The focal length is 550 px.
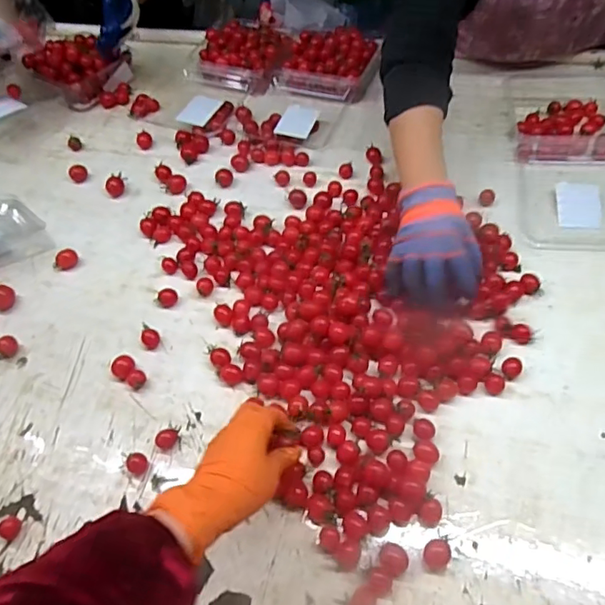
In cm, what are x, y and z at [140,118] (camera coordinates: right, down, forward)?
(-28.5, -32.4, 96.6)

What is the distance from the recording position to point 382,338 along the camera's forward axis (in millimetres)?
646

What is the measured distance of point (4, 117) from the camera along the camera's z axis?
2.995 feet

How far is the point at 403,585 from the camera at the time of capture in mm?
521

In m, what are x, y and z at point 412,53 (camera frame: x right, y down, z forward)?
(0.151, -0.342, 0.753)

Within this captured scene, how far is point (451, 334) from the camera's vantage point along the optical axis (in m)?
0.633

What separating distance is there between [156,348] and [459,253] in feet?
1.296

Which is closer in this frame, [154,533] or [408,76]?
[154,533]

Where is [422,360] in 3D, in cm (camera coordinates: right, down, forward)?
(14.0, 6.8, 64.2)

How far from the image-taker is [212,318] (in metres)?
0.727

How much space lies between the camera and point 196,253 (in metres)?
0.779

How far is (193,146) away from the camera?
0.919 meters

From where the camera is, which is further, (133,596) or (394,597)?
(394,597)

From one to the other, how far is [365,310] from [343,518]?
25.7 centimetres

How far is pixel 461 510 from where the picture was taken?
21.97 inches

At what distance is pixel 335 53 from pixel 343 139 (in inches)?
6.63

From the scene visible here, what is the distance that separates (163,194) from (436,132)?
427 millimetres

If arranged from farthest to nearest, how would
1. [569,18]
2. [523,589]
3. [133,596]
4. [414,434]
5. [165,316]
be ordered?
1. [569,18]
2. [165,316]
3. [414,434]
4. [523,589]
5. [133,596]

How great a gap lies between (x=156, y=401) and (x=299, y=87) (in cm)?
61.6

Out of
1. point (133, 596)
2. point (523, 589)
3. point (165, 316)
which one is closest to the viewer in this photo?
point (133, 596)

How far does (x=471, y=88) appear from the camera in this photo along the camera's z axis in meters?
0.971

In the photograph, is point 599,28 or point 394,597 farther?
point 599,28

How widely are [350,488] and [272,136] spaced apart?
59.7 cm
